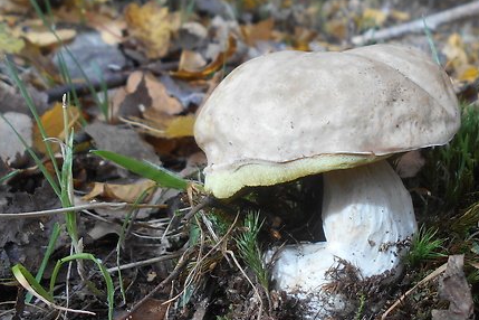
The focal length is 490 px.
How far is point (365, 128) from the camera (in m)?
0.157
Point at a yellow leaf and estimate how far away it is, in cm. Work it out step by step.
Pixel: (121, 191)
Endpoints: (83, 197), (154, 188)
Span in pixels = √((154 - 83)² + (197 - 188)²) = 72 px
Real span ≈ 3.5 cm
Depth = focal length × real span / span in pixels = 490 × 3.5 / 72 = 23.8 cm
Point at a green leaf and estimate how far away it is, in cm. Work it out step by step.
Pixel: (145, 170)
Endpoints: (94, 150), (187, 186)
Span in pixels = √((187 - 94)² + (186 - 150)²) = 100 px
Real span ≈ 3.9 cm
Depth = focal length × real span / span in pixels = 490 × 3.9 / 100 = 19.1 cm
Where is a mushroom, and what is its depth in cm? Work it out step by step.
Pixel: (331, 143)
Endpoints: (322, 311), (335, 52)
Span in pixels = √((335 - 322)² + (311 - 52)²) = 259 px
Real span ≈ 8.9 cm
Depth = focal length × real span / span in pixels = 490 × 8.9 / 259 = 16.8 cm
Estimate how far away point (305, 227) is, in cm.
22.3
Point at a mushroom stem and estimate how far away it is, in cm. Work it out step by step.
Pixel: (350, 233)
Endpoints: (294, 294), (400, 178)
Span in pixels = √((400 - 294)² + (294 - 178)²) = 157 px
Real span ≈ 6.2 cm
Depth = focal length × real span / span in pixels = 490 × 6.2 / 157 = 19.4 cm
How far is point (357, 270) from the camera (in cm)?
18.9
